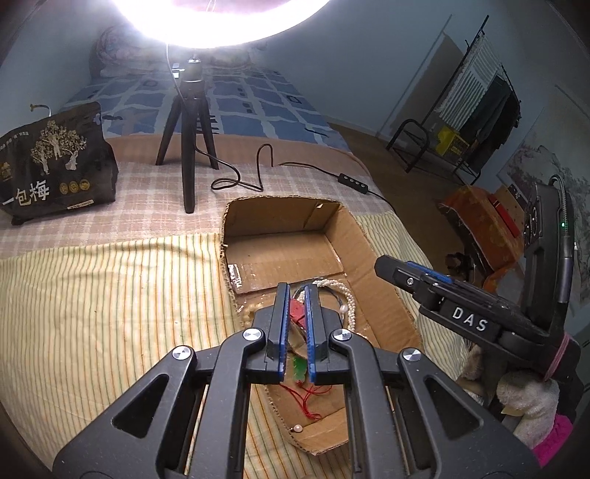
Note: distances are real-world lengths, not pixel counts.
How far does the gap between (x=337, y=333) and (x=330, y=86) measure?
1811mm

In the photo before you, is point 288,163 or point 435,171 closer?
point 288,163

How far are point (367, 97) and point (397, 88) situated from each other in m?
0.325

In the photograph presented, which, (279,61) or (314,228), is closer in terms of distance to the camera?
(314,228)

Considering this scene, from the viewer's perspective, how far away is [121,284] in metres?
0.190

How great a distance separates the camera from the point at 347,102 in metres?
1.606

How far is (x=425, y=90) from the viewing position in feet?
5.204

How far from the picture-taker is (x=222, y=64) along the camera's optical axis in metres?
0.738

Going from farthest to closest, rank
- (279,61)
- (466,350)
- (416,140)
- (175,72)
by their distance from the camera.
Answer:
(416,140) → (279,61) → (466,350) → (175,72)

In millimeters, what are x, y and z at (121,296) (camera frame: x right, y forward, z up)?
(-185, 183, -68)

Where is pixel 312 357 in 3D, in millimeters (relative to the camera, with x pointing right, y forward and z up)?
(6, 72, -44)

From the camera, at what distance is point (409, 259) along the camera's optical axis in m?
0.380

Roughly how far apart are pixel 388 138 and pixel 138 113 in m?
2.153

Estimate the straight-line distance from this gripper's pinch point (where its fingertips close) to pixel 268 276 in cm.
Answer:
13.6

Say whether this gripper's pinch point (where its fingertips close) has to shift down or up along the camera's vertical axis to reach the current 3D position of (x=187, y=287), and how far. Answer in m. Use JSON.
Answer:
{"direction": "down", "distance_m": 0.025}

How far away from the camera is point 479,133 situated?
153.2cm

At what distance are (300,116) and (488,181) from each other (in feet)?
9.240

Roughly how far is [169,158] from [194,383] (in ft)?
1.259

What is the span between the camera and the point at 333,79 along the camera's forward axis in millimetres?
1408

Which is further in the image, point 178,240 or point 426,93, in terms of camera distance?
point 426,93

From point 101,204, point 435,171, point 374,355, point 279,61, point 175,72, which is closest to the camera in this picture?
point 374,355

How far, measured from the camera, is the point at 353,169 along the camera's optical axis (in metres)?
0.541

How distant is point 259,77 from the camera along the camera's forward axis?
935mm

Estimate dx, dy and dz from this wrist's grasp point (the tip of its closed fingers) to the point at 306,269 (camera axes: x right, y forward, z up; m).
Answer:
(0.015, 0.157, -0.012)

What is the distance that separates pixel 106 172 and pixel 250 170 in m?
0.246

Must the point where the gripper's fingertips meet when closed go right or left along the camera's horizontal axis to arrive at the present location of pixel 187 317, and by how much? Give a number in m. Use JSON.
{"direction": "left", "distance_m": 0.110}

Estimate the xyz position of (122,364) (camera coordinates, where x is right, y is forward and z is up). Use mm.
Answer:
(-167, 142, -127)
